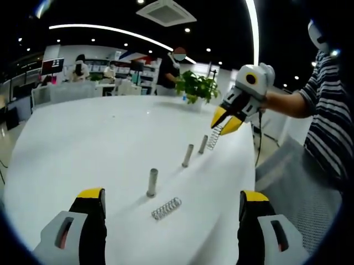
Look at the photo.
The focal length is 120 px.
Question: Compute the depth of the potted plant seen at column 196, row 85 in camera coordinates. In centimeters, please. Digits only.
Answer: 83.9

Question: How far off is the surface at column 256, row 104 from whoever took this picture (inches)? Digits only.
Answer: 8.0

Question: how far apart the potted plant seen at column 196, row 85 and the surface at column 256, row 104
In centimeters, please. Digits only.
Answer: 71.7

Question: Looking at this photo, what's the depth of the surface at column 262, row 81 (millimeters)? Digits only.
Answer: 165

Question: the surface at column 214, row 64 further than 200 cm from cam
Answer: Yep.

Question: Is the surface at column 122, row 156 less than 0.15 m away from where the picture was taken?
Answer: Nope.

